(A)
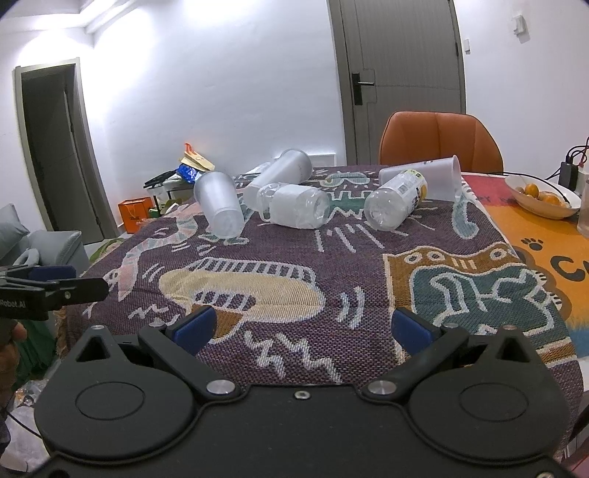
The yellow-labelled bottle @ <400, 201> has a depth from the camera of 0.365 m.
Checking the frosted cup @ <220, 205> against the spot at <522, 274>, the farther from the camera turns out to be the frosted cup @ <220, 205>.
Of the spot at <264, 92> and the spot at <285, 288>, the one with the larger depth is the spot at <264, 92>.
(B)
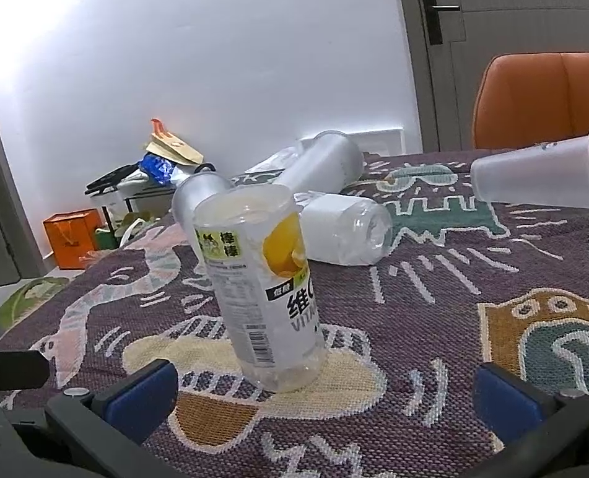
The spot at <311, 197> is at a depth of 0.464 m.
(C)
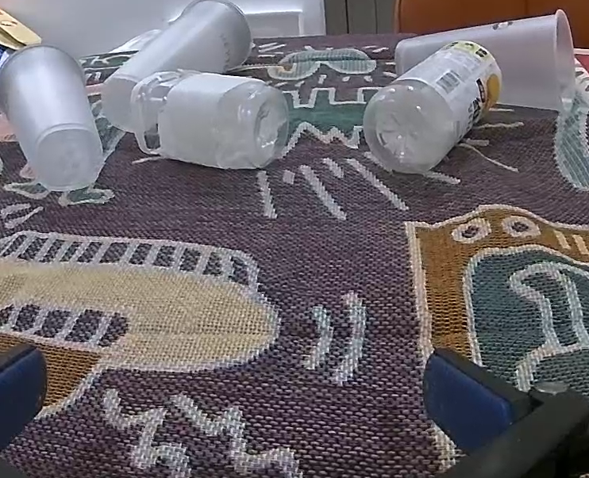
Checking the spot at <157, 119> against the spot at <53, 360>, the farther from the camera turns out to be the spot at <157, 119>.
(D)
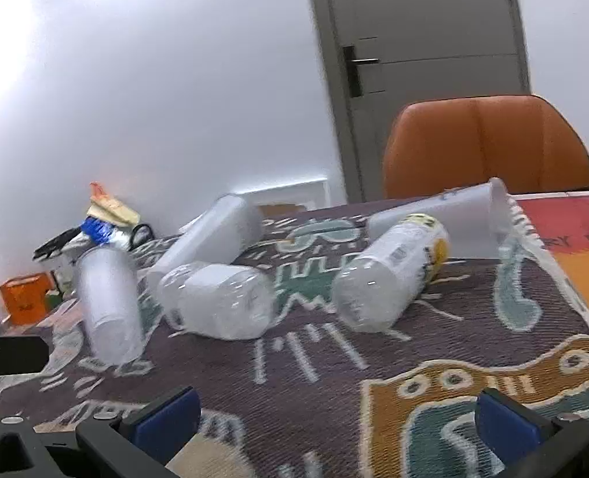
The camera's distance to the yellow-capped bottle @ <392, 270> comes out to 0.339 m.
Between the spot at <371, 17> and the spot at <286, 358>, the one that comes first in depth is the spot at <286, 358>.
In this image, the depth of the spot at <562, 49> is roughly 1.201 m.
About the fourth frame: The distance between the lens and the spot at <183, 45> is 1.823 m.
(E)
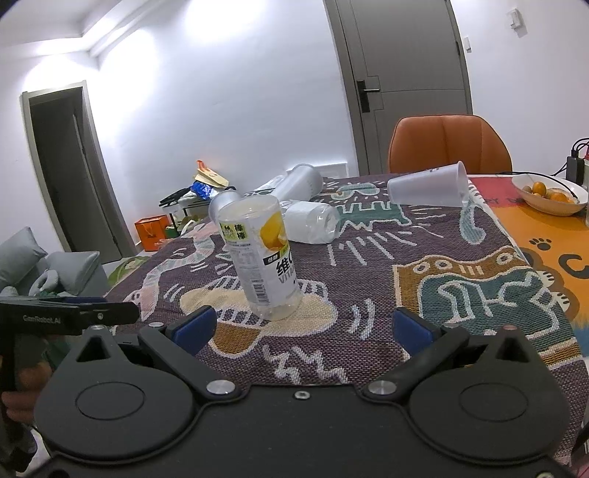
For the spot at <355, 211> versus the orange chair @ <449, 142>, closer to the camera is the spot at <355, 211>.
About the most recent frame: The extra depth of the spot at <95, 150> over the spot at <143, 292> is 1.678 m.
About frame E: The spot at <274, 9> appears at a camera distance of 1.437 m.
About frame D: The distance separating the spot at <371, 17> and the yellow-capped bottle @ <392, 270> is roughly 1.653 m.
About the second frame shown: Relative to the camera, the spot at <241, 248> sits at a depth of 0.250 m.
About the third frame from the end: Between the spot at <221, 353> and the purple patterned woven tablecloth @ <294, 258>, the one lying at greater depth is the purple patterned woven tablecloth @ <294, 258>.
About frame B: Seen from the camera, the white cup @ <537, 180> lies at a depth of 0.455 m.
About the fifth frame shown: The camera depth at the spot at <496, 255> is 0.285 m.
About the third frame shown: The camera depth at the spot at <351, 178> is 0.393 m.
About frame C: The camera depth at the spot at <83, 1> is 1.887 m.
